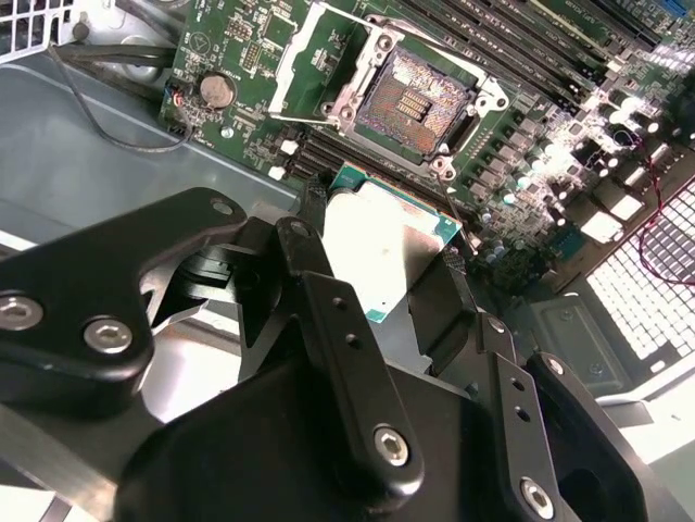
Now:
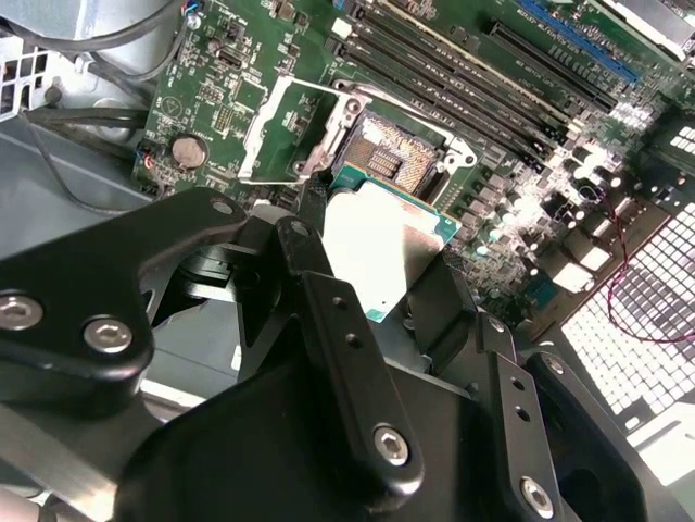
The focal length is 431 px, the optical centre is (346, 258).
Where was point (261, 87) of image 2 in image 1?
[290, 22]
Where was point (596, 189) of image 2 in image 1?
[632, 135]
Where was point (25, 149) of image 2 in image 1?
[55, 86]
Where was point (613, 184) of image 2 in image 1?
[649, 129]
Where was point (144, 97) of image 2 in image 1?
[172, 33]
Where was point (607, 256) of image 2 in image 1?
[639, 205]
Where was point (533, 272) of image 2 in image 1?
[560, 222]
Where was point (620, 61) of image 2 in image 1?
out of view
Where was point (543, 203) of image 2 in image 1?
[574, 151]
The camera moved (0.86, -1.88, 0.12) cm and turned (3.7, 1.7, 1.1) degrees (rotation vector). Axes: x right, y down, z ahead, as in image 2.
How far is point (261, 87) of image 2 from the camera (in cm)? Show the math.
Same point in image 1: (290, 22)
Lens distortion: small
Without the rotation = (290, 22) rotated by (-3.7, -1.7, -1.1) degrees = (275, 57)
Parallax in y = 57 - 87 = -30 px
Pixels from centre = 57 - 258 = -201 px
Depth = (focal length × move down - pixels from centre × move ahead) / parallax = (431 × (-1.88) - (-201) × 0.12) / (-30) = (-810.28 - (-24.12)) / (-30) = -786.16 / (-30) = 26.2 cm
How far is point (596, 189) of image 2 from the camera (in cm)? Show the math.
Same point in image 1: (632, 135)
Lens distortion: small
Without the rotation = (632, 135) rotated by (-3.7, -1.7, -1.1) degrees = (607, 161)
Parallax in y = 161 - 189 = -28 px
Pixels from centre = 161 - 258 = -97 px
Depth = (focal length × move down - pixels from centre × move ahead) / parallax = (431 × (-1.88) - (-97) × 0.12) / (-28) = (-810.28 - (-11.64)) / (-28) = -798.64 / (-28) = 28.5 cm
